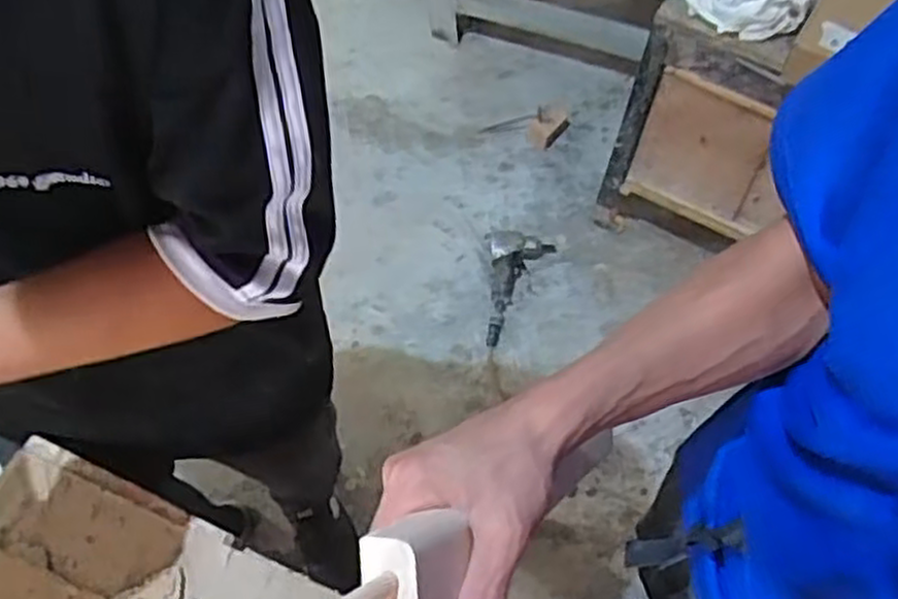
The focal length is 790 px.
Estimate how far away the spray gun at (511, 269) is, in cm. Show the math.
Opposite edges: (553, 243), (488, 348)
True size: about 25.9 cm
Size in pixels = sqrt((553 - 488)^2 + (348 - 243)^2) = 123 px
Distance from the camera = focal length * true size / size in pixels = 790 * 25.9 / 123 = 166.3 cm
